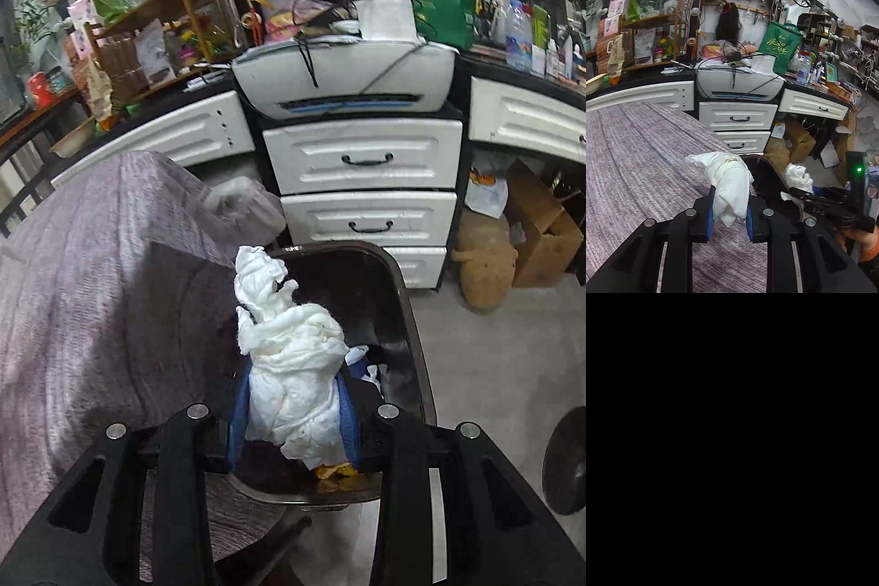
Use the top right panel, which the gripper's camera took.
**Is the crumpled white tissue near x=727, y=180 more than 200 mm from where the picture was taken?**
nope

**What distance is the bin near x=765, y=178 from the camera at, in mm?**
about 499 mm

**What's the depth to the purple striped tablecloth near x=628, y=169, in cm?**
about 18.8 cm

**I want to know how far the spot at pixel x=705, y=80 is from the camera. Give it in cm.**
about 52.3 cm

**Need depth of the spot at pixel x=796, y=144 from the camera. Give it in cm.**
about 107.7 cm

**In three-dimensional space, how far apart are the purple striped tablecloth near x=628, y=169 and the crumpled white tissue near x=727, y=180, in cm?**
about 19.8 cm

